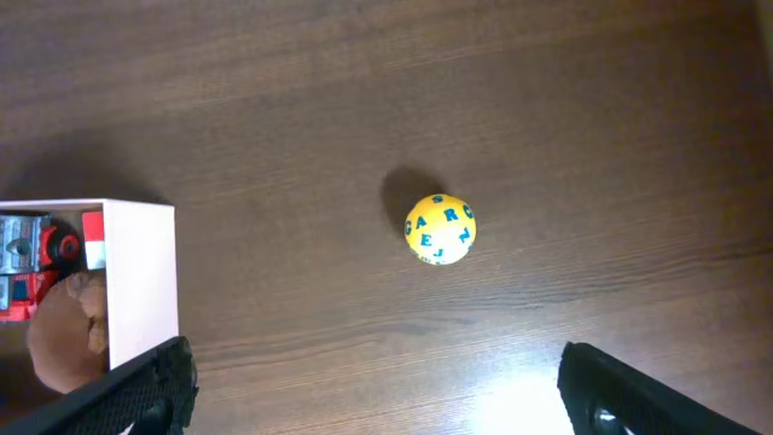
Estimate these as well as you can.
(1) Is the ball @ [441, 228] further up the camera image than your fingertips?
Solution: Yes.
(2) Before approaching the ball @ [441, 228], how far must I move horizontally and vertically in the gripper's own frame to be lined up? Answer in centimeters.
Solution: Go 4.9 centimeters to the right and 8.1 centimeters down.
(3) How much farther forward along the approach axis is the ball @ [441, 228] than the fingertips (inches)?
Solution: 9.3 inches.
